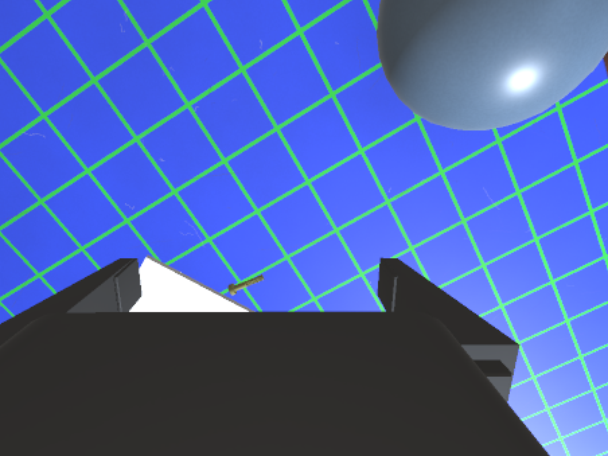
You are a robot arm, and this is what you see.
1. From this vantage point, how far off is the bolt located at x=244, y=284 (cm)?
I'd say 18 centimetres.
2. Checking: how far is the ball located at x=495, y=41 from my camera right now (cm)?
9 centimetres or so.
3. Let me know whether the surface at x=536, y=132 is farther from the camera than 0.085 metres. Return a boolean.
true
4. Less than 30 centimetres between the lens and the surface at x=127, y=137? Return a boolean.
true
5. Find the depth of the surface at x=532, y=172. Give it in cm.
Roughly 17 centimetres.
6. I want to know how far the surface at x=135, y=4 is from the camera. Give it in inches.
About 6 inches from the camera.
